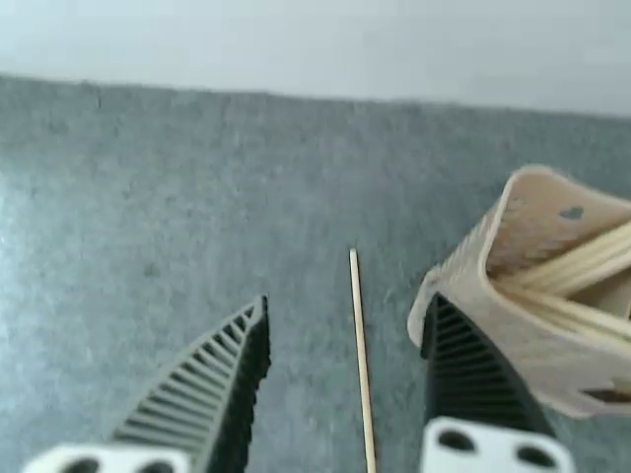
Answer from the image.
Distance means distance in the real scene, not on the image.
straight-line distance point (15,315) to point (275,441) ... 194 mm
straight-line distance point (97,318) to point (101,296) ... 15 mm
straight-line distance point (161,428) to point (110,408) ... 244 mm
